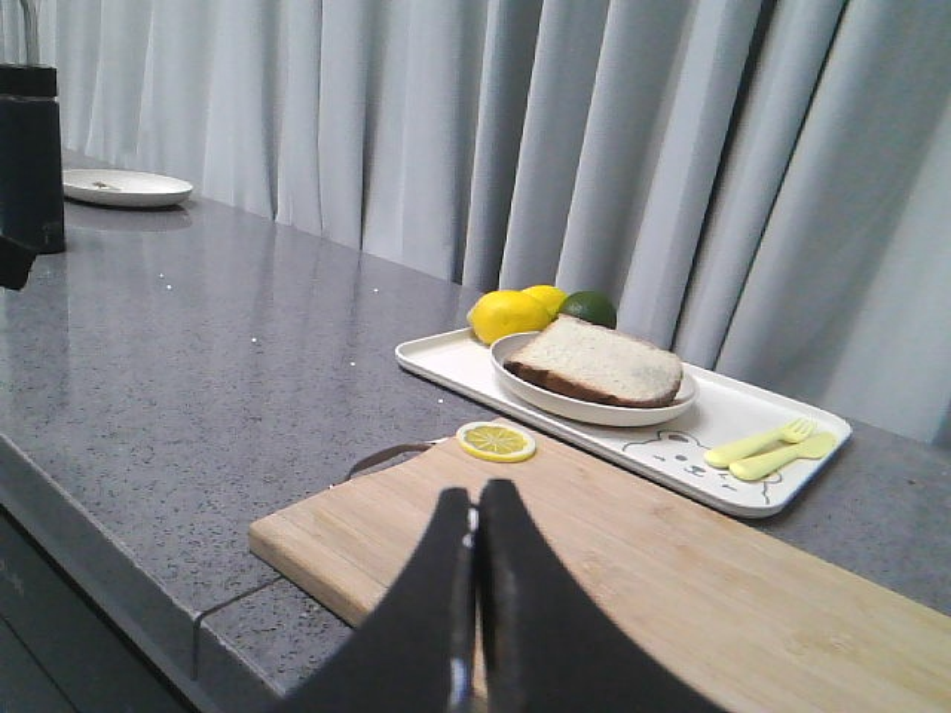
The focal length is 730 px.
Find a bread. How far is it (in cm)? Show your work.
Pixel: (580, 360)
Endpoints: (529, 343), (676, 390)
Size in pixels = sqrt((676 - 529)^2 + (390 - 343)^2) = 154 px
Actual size: about 13.5 cm
Distance from the camera = focal length * actual size / size in pixels = 730 * 13.5 / 154 = 64.0 cm
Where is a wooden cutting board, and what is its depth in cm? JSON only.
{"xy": [770, 630], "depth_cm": 37.4}
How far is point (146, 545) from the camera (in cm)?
40.0
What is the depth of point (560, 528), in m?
0.44
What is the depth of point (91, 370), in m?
0.60
